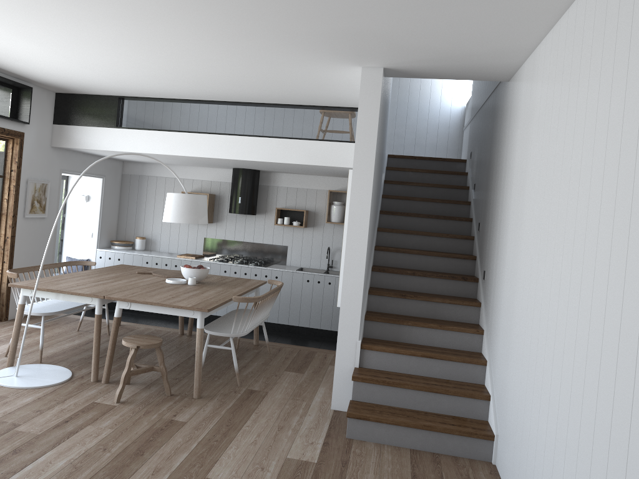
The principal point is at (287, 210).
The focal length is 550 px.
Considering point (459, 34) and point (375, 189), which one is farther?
point (375, 189)

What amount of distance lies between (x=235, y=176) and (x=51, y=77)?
9.60 ft

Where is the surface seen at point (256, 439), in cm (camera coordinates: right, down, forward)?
(-21, 161, 386)

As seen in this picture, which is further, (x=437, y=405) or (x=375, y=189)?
(x=375, y=189)

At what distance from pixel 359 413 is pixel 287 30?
2.77 metres

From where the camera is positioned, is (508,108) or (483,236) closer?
(508,108)

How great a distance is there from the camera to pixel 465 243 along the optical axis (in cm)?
571

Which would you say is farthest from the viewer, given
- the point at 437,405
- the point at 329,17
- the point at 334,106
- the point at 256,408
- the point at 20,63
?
the point at 334,106

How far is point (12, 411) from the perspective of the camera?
397 centimetres

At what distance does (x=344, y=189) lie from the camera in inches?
325

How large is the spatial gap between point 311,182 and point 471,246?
317cm

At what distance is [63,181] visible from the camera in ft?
27.7

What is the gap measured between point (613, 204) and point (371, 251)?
11.1ft

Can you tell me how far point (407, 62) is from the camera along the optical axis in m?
4.30

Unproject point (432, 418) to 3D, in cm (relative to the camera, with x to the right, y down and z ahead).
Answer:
(106, 153, 403)

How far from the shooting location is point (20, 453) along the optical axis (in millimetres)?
3363

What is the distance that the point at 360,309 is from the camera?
4529 mm

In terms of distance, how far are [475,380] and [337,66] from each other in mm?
2776

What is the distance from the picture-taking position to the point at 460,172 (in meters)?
6.77

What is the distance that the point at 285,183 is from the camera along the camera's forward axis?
843 cm

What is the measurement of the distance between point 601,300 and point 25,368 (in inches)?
180

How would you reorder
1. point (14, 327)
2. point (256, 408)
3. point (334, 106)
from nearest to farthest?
point (256, 408), point (14, 327), point (334, 106)

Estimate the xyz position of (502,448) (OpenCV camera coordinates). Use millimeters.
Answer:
(1418, 1571, 3636)
